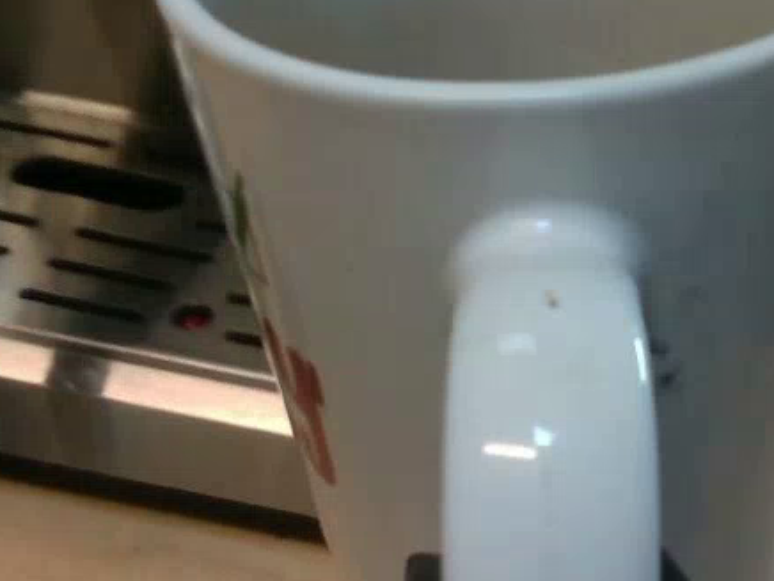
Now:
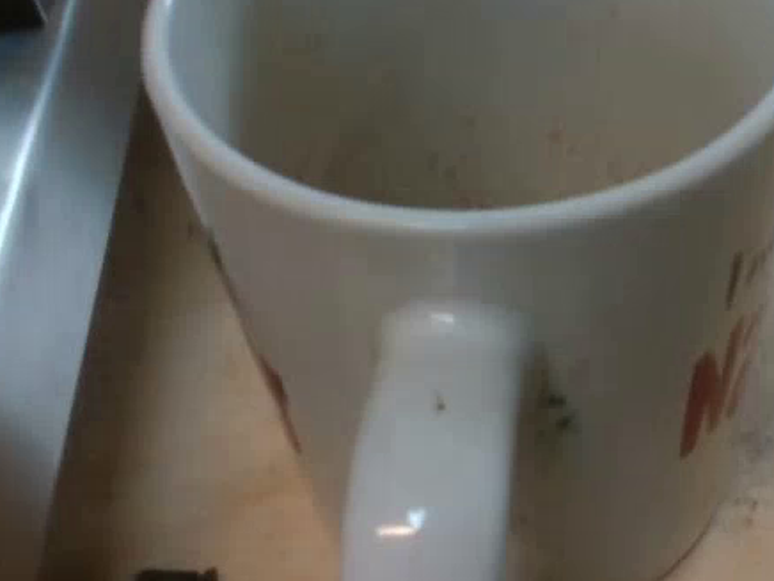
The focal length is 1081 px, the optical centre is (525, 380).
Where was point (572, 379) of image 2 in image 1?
moved
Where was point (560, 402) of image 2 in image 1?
moved
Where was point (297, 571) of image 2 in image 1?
out of view
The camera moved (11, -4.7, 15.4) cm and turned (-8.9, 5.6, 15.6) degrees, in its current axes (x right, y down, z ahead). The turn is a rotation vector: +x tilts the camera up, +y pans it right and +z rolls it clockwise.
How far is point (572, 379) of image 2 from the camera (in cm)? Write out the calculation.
In image 1: it moved, so can't triangulate
Estimated depth ≈ 12.9 cm
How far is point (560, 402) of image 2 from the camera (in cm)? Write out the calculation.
In image 1: it moved, so can't triangulate
Estimated depth ≈ 13.1 cm
